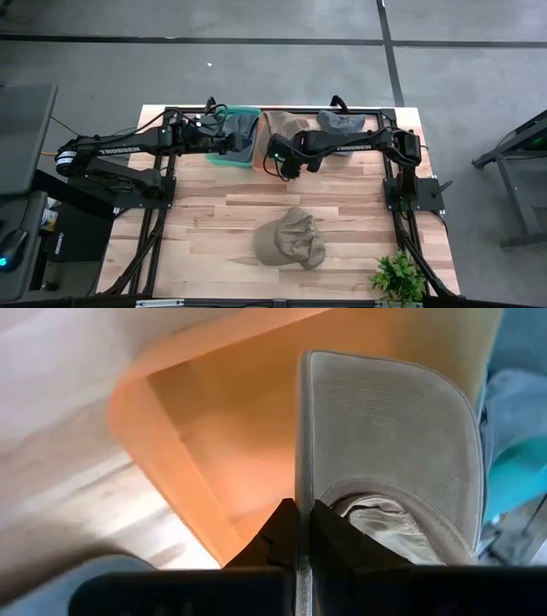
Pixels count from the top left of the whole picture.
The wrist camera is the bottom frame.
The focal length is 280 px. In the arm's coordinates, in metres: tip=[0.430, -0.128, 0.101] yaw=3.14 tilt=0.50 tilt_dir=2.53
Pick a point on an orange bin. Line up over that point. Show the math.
Orange bin: at (214, 419)
Going straight down, the gripper lands at: (230, 404)
Gap right in the image ≈ -0.012 m
Gap up in the image ≈ -0.009 m
Image right, in the arm's axes = (cos(yaw), sin(yaw)) = (cos(3.14), sin(3.14)) = (-1.000, 0.002)
Image up, in the arm's axes = (-sin(yaw), cos(yaw)) = (-0.002, -1.000)
Move = gap right * image right + gap up * image up = -0.012 * (-1.000, 0.002) + (-0.009) * (-0.002, -1.000) = (0.012, 0.009) m
New position = tip + move = (0.430, -0.128) + (0.012, 0.009) = (0.442, -0.119) m
Distance to move = sqrt(0.012^2 + 0.009^2) = 0.015 m
Already lined up (within 0.02 m)? 0.015 < 0.02, so yes
